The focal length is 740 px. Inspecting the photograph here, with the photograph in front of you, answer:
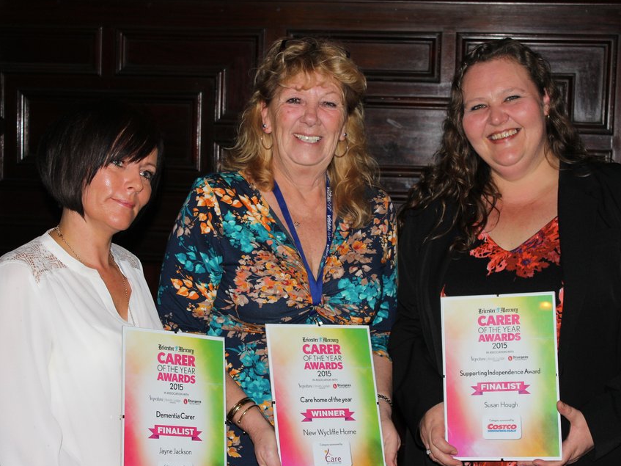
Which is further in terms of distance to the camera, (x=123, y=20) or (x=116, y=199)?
(x=123, y=20)

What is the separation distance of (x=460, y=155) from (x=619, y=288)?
2.29ft

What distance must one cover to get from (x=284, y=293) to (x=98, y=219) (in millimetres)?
556

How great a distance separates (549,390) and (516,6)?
220 cm

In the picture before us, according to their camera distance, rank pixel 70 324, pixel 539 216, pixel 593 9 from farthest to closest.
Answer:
pixel 593 9 > pixel 539 216 > pixel 70 324

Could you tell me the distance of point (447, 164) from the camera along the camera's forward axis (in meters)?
2.51

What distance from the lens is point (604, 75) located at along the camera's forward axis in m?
3.49

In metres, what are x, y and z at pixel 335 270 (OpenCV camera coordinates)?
(0.08, 0.11, 2.23)

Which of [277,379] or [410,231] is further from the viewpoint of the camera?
[410,231]

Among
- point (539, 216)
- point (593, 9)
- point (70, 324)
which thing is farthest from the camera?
point (593, 9)

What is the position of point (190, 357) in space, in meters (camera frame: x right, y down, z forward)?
(-0.30, 0.31, 1.86)

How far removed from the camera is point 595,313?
202 centimetres

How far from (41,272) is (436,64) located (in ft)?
7.70

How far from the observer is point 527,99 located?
224cm

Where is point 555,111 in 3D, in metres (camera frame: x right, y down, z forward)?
(0.77, -0.38, 2.31)

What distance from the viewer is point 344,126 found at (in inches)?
95.2

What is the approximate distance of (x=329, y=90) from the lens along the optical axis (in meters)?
2.32

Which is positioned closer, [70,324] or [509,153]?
[70,324]

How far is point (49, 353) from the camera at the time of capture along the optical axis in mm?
1773

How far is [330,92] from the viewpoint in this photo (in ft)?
7.61

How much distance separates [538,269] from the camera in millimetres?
2088

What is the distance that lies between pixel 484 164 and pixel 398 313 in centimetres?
59

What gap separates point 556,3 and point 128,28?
2.09 meters
